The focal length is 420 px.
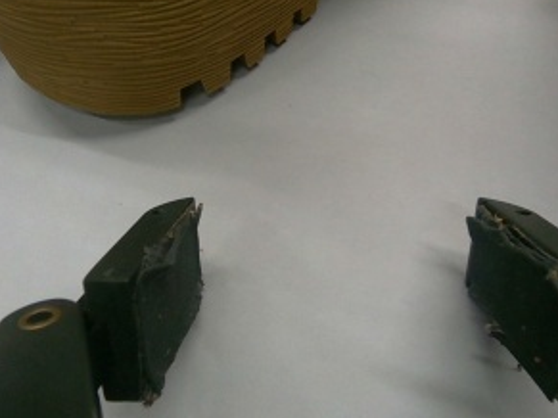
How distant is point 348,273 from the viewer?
10.6 centimetres

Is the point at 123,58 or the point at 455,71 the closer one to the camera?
the point at 123,58

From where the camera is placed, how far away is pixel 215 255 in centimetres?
11.0

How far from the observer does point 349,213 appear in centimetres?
11.6

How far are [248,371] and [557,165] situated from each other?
10.7 centimetres

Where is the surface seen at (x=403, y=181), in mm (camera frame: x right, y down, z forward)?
(37, -8, 121)

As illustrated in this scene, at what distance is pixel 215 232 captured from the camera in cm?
11.4

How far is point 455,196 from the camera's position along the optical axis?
0.117 metres

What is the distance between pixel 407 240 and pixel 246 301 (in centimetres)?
4.5

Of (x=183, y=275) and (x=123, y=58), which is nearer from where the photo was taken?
(x=183, y=275)

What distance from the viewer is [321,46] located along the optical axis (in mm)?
156

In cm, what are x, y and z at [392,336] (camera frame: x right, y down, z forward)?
(2.7, 3.0, 9.7)

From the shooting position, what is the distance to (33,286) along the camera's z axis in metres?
0.108

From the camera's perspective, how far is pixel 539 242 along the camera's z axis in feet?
0.224

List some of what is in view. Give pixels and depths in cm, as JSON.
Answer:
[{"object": "ribbed boot soles", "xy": [142, 39], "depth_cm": 11.3}]

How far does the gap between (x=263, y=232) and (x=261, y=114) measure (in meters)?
0.045

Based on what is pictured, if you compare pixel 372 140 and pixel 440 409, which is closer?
pixel 440 409

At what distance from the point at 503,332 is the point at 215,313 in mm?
63
